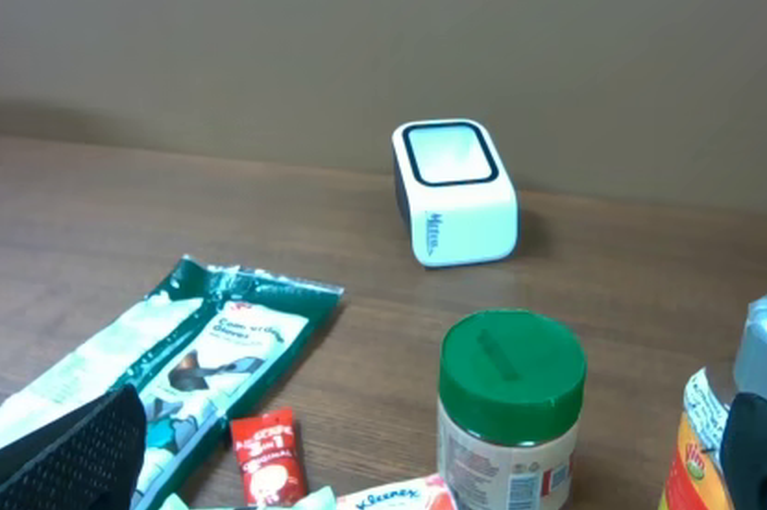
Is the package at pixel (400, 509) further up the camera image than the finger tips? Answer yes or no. No.
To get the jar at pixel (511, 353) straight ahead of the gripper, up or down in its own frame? In the gripper's own frame, the vertical direction toward the jar at pixel (511, 353) is down.
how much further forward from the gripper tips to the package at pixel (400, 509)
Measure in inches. 4 in or so.
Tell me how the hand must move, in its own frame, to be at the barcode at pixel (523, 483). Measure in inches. The gripper should go 2 in to the right, 6 in down and 5 in forward.
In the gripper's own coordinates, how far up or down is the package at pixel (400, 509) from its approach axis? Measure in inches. The gripper's vertical error to the package at pixel (400, 509), expressed in its own frame, is 6 in down.
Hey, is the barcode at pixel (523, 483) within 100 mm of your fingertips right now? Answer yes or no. No
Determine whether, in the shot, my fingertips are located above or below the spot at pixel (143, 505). The fingertips appear above the spot at pixel (143, 505) in the shot.
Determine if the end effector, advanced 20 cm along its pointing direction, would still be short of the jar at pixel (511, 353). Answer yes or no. No
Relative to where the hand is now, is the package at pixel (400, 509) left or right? It's left for the package at pixel (400, 509).
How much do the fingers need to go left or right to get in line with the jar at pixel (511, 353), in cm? Around 3 cm to the right.
